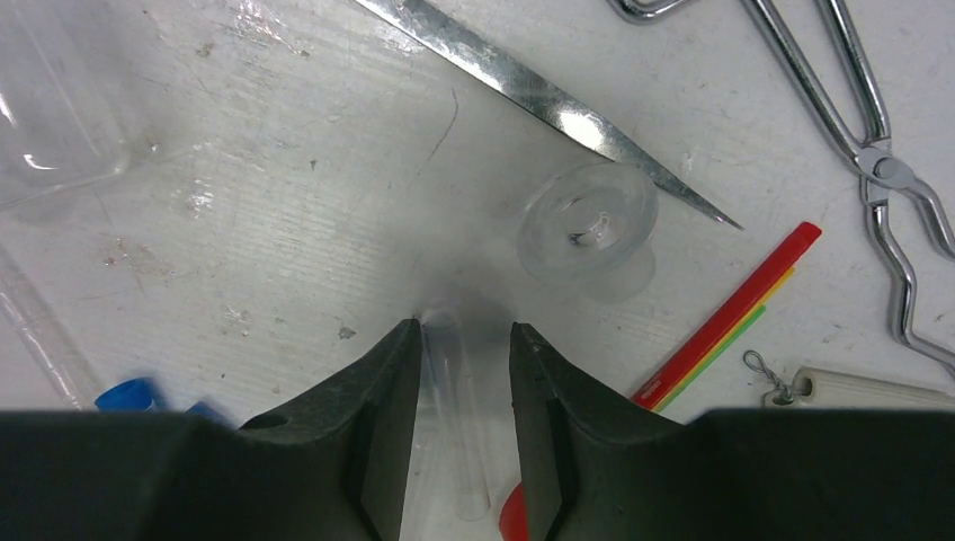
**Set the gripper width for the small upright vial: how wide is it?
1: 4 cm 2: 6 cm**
1

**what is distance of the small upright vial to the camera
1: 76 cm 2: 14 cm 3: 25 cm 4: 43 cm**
2

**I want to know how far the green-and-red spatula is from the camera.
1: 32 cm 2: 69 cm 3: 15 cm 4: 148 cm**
3

